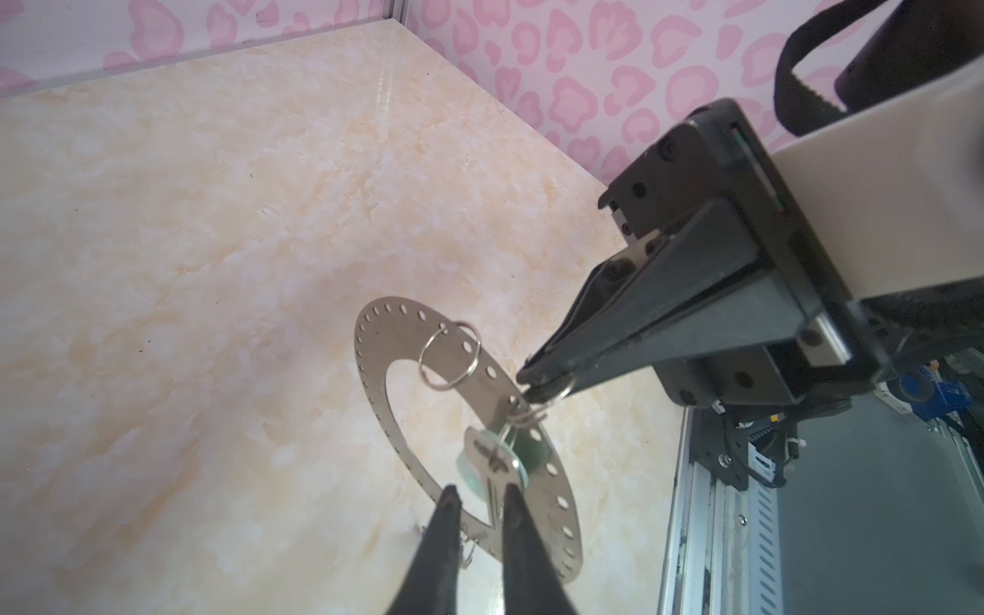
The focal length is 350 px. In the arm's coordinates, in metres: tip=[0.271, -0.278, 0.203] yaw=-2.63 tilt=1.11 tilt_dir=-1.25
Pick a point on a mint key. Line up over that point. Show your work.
Mint key: at (468, 478)
Going straight down, the gripper lands at: (382, 539)
Error right in the image: about 0.009 m
Error up in the image: about 0.011 m
Image right, in the arm's axes = (cos(yaw), sin(yaw)) = (cos(-2.63), sin(-2.63)) = (-0.872, -0.490)
Image up, in the arm's axes = (-sin(yaw), cos(yaw)) = (0.490, -0.872)
Move = error right * image right + error up * image up = 0.009 * (-0.872, -0.490) + 0.011 * (0.490, -0.872) = (-0.002, -0.014) m
Goal = tip + move = (0.271, -0.278) + (-0.002, -0.014) = (0.269, -0.292) m
Length of the move = sqrt((-0.002)^2 + (-0.014)^2) = 0.014 m
Lined up before the move (within 0.02 m)? 0.014 < 0.02, so yes
